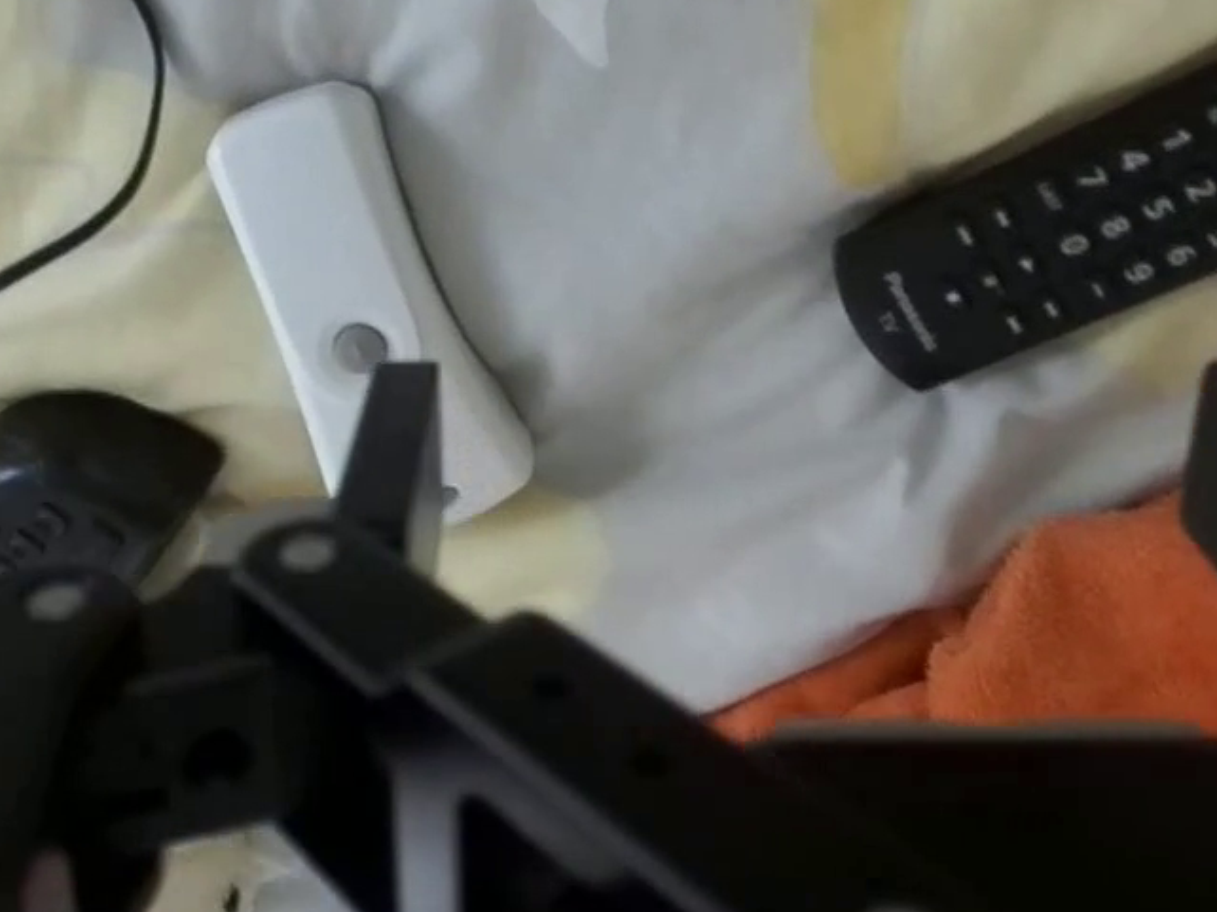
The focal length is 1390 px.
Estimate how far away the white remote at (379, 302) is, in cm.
38.3
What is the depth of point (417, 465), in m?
0.13
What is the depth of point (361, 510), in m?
0.12
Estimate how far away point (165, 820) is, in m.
0.11
